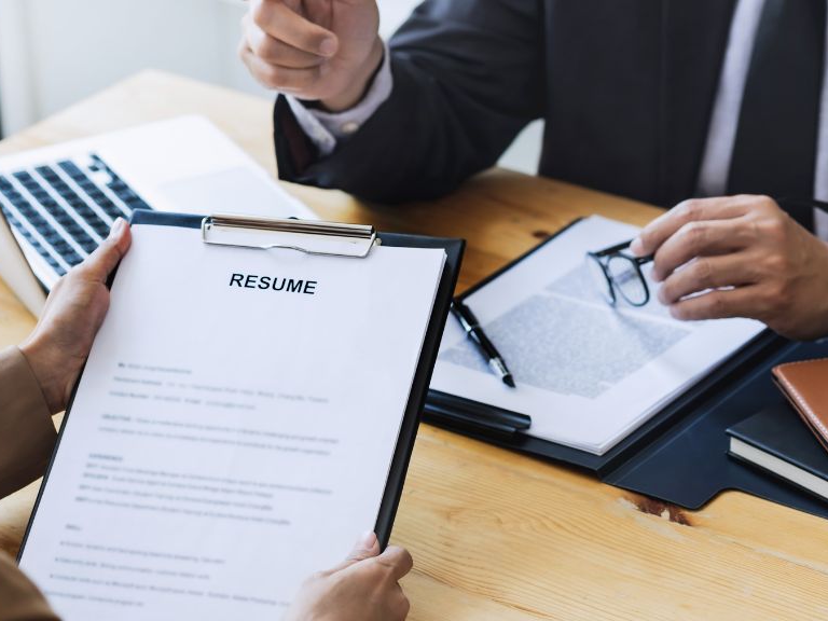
How far does the camera sit from the laptop keyboard in m? Just the number.
=> 1.44
What's the minimum gripper opening that fits around the shirt cuff at x=346, y=119 in m? Just the number.
=> 0.09
Can you measure the document with text at x=579, y=346 to the laptop keyboard at x=64, y=207 in m? Just the number.
=> 0.47
Edge to edge, how wide is the document with text at x=579, y=346 in m? Just the number.
=> 0.24
From the image, estimate how long the metal clip on clipboard at x=290, y=234 really is. Give it in m. Just the number.
=> 0.12
Exceeds 0.099 m in width: the black clipboard at x=419, y=372? Return a boolean.
=> True
